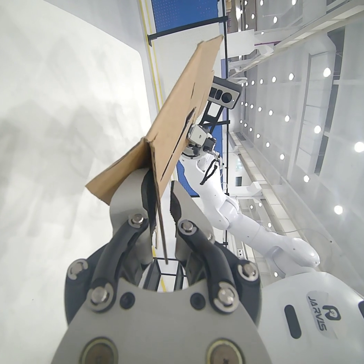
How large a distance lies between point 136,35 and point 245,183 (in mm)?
5409

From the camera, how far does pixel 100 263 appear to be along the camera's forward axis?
65 mm

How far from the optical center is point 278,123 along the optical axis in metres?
5.502

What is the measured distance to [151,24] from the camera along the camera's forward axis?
7.892 feet

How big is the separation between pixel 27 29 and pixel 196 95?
0.235 m

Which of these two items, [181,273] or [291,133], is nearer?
[181,273]

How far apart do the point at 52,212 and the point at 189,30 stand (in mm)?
3171

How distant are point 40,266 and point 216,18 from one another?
10.629 feet

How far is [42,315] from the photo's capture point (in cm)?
18.3

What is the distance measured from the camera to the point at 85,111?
0.284m

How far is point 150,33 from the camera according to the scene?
8.078 ft

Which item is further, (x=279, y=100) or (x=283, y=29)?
(x=279, y=100)

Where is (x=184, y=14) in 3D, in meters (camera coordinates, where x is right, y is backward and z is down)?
(0.051, -2.302, -2.432)

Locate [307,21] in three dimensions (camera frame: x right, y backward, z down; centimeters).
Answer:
(276.1, -347.5, -347.4)

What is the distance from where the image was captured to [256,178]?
613.1 cm

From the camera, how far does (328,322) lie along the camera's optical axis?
31.1cm
